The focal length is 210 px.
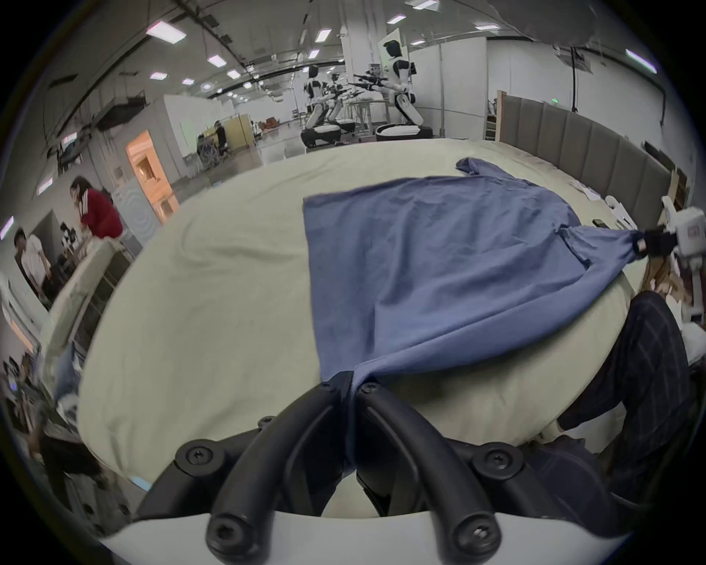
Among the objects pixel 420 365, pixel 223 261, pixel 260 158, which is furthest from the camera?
pixel 260 158

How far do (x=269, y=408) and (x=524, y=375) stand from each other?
0.841 feet

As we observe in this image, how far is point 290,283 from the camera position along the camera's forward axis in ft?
0.940

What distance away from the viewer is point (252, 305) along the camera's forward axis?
269 mm

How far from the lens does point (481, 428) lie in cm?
13.6

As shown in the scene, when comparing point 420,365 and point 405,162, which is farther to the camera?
point 405,162

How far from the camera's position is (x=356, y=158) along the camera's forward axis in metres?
0.696

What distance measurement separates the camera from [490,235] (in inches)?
10.46

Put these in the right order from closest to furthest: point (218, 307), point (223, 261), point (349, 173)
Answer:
1. point (218, 307)
2. point (223, 261)
3. point (349, 173)

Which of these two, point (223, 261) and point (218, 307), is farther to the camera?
point (223, 261)

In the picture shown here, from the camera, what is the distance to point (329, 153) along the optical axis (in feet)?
2.714

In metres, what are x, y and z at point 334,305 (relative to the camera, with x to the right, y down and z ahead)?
(-0.022, 0.026, 0.238)

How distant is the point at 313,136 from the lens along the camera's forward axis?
305.8cm

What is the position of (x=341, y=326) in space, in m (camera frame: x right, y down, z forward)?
(-0.012, 0.045, 0.218)

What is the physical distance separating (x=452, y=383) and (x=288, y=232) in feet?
1.177

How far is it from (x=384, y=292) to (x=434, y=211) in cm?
21.0

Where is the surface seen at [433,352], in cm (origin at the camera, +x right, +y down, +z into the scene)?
(5.9, 5.1, 14.2)

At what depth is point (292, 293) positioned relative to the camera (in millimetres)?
273

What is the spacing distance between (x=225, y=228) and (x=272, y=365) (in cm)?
41.3

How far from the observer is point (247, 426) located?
161mm

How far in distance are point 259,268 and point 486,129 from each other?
3.279m

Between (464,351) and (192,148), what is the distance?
8.161m

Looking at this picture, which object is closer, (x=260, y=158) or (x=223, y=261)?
(x=223, y=261)
